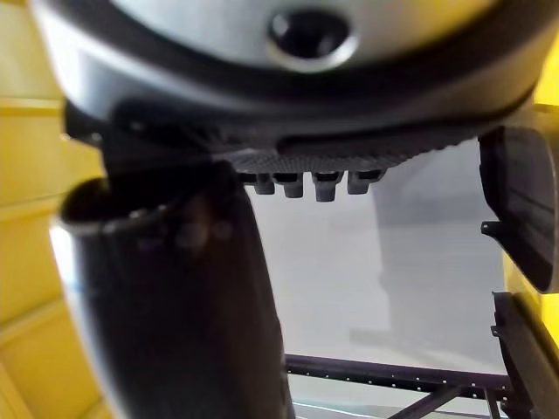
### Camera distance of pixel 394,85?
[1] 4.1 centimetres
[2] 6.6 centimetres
[2] 6.6 centimetres

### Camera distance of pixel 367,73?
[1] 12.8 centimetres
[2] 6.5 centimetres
[2] 6.5 centimetres

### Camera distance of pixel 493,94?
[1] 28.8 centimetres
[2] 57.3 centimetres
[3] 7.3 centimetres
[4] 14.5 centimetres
[3] 7.3 centimetres

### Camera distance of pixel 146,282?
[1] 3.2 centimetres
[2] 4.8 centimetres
[2] 4.8 centimetres

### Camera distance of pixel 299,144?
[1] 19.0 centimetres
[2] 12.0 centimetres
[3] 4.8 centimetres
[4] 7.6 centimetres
[4] 7.6 centimetres

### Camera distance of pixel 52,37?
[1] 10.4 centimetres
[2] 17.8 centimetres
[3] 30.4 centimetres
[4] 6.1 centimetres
[4] 6.1 centimetres

